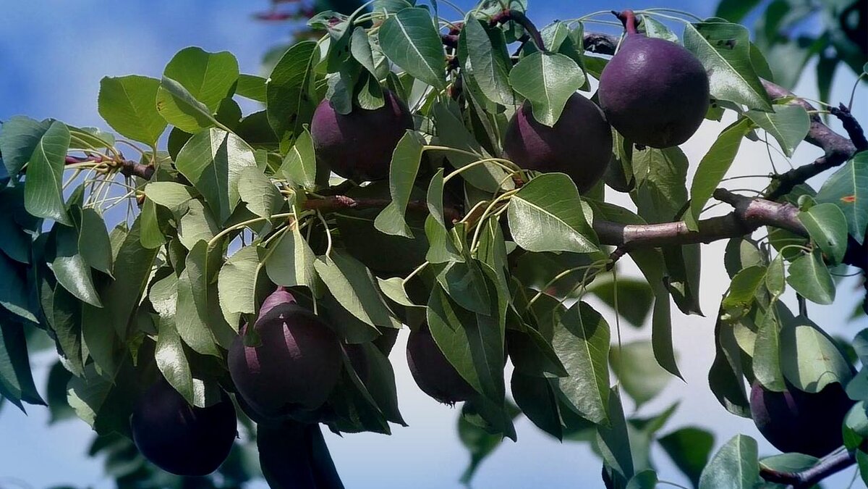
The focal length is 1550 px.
### Give your best guess for how wide the dark purple pear at (652, 89) is. Use mm. Use a full sentence.
The dark purple pear at (652, 89) is roughly 62 mm across.

### Would the green leaf at (470, 340) make it through a 20 mm-wide passage? Write 1 for yes and 0 for no.
0

### Estimate depth: the green leaf at (470, 340). Use mm. Use a full sentence.
The estimated depth of the green leaf at (470, 340) from the camera is 869 mm.

### how long is the green leaf at (470, 340)
Use mm. Use a full sentence.
The maximum extent of the green leaf at (470, 340) is roughly 74 mm.

